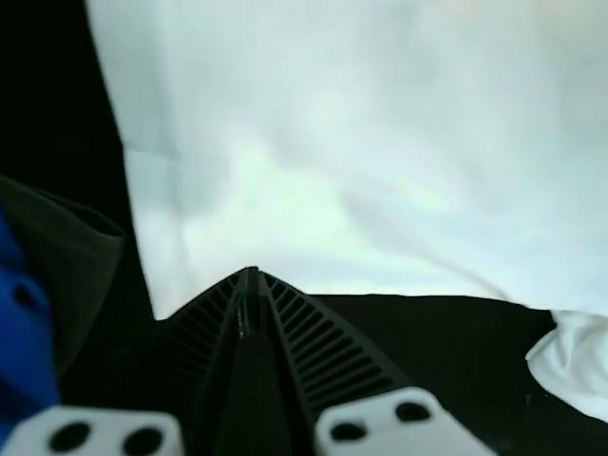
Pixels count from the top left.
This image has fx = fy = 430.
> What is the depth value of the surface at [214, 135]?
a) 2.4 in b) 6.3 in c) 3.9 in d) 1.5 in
b
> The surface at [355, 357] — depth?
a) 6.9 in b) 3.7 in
b
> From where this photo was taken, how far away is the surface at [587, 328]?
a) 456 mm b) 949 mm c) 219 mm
c
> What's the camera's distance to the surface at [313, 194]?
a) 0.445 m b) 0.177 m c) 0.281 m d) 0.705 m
b
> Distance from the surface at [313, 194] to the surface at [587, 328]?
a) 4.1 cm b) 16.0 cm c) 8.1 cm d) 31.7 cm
b
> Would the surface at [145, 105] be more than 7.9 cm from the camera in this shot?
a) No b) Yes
b
